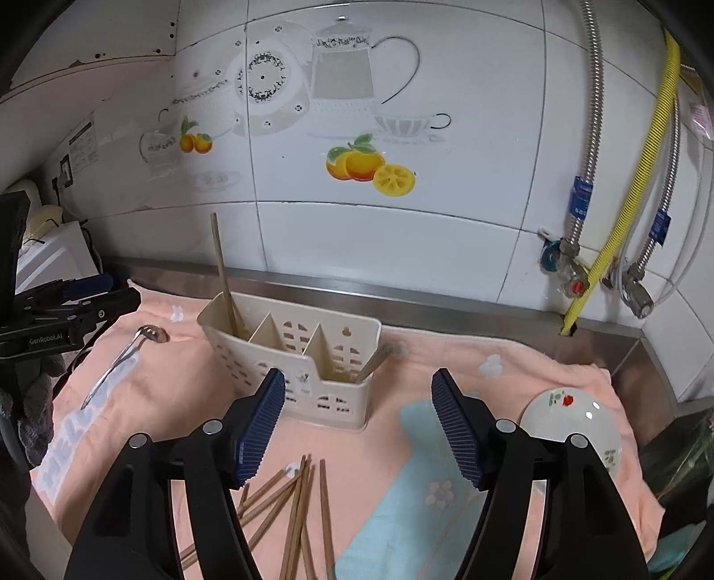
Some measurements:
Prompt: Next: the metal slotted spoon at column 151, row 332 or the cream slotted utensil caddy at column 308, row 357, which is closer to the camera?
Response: the cream slotted utensil caddy

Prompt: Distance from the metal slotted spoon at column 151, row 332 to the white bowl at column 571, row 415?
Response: 71.0 centimeters

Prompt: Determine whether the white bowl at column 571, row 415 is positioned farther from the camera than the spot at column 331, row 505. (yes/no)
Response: yes

